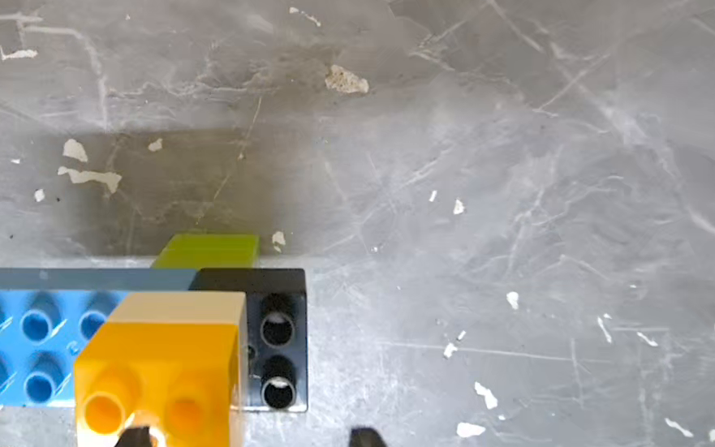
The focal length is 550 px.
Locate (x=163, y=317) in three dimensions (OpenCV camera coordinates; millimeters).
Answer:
(-44, 20, 120)

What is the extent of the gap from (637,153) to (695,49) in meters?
0.04

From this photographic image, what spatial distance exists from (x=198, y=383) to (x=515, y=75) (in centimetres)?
15.2

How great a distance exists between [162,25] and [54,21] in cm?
4.1

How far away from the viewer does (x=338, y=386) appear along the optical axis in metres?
0.22

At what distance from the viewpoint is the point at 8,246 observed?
0.19 m

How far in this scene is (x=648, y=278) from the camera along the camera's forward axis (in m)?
0.23

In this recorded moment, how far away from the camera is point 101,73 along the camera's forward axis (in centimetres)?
18.2

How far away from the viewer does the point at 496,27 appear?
20.0 centimetres

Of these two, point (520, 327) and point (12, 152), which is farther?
point (520, 327)

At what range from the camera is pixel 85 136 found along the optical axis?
186mm

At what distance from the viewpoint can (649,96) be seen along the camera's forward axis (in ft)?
0.70

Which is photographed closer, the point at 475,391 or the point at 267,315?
the point at 267,315

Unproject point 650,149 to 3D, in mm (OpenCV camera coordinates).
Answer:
(99, -26, 216)

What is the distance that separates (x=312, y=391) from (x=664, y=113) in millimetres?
156

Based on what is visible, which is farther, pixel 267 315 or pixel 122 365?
pixel 267 315

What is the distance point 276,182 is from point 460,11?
86mm

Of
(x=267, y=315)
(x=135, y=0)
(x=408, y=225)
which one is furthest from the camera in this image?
(x=408, y=225)

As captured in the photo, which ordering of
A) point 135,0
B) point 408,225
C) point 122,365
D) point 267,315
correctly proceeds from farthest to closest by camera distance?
1. point 408,225
2. point 135,0
3. point 267,315
4. point 122,365

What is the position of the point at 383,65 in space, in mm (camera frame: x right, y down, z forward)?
(8, -54, 197)

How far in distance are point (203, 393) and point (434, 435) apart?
0.14 metres

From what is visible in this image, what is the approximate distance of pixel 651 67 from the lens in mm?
210

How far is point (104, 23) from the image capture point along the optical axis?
0.18 metres
